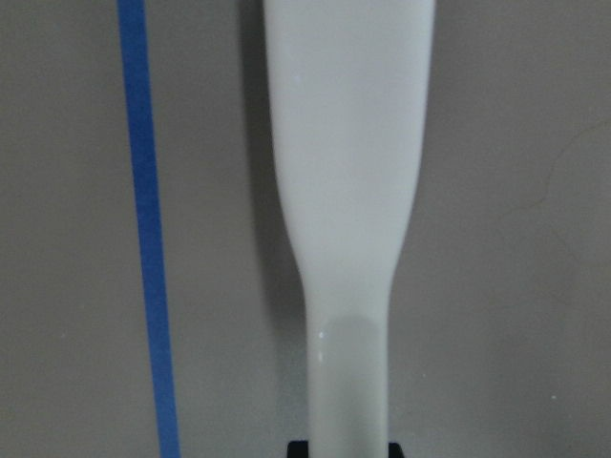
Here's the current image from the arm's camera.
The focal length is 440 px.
Can you tell how far pixel (394, 334) is from the camera? [centimetres]
Answer:
~21.2 cm.
Compare the depth of pixel (553, 141) and pixel (303, 101); which is closer to the camera?
Answer:
Pixel (303, 101).
depth from camera for pixel (90, 392)
[centimetres]
Answer:
~21.2 cm.
Is pixel (583, 281) more than 50 cm from where the picture was taken? (Y/N)
Answer:
N.
Measure the straight-line distance from pixel (553, 141) to pixel (224, 360). [centimetres]
Answer:
~17.7 cm.
What's the range from the camera to pixel (8, 86)? [centimetres]
Answer:
~16.9 cm.
what is distance of pixel (224, 360) to the camera
[centimetres]
Answer:
~21.1 cm.
